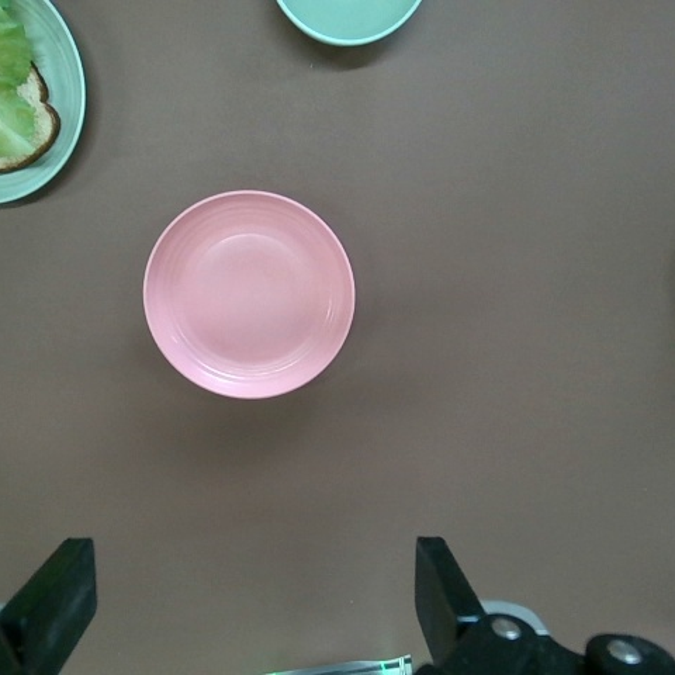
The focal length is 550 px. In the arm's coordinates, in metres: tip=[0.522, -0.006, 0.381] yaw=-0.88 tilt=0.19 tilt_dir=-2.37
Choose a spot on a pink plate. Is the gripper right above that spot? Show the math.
Pink plate: pixel (248, 284)
Where the gripper would land: (273, 299)
Offset right in the image ≈ -0.025 m
Offset up in the image ≈ 0.015 m
Image right, in the arm's axes = (cos(yaw), sin(yaw)) = (cos(-0.88), sin(-0.88)) = (0.637, -0.771)
Image up, in the arm's axes = (-sin(yaw), cos(yaw)) = (0.771, 0.637)
Move = offset right × image right + offset up × image up = -0.025 × (0.637, -0.771) + 0.015 × (0.771, 0.637) = (-0.004, 0.029) m
Goal = tip + move = (0.522, -0.006) + (-0.004, 0.029) = (0.518, 0.023) m
Distance to move = √((-0.004)² + 0.029²) = 0.029 m
Lined up (within 0.02 m)? 0.029 ≥ 0.02, so no
